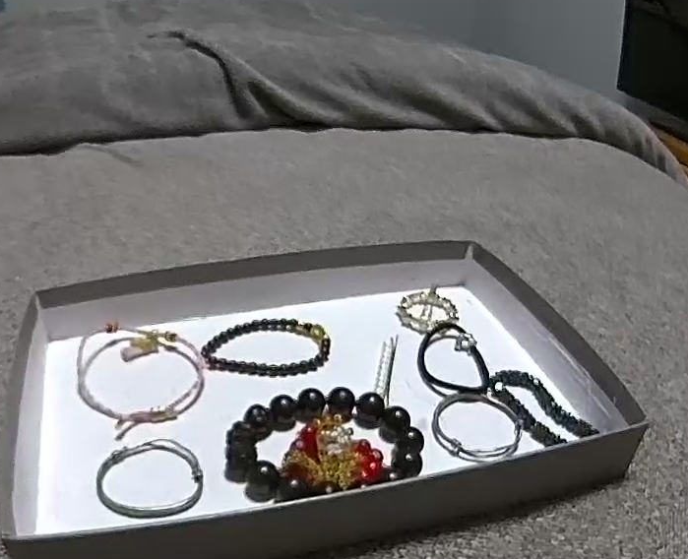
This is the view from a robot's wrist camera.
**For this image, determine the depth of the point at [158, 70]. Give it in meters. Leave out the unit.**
0.730

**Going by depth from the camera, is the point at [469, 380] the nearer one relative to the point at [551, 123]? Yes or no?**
yes

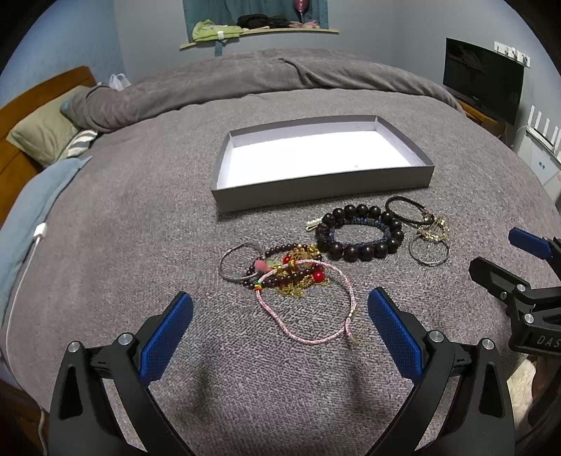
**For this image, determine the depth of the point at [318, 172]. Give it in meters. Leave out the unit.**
0.294

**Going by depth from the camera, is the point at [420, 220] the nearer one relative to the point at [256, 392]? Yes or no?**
no

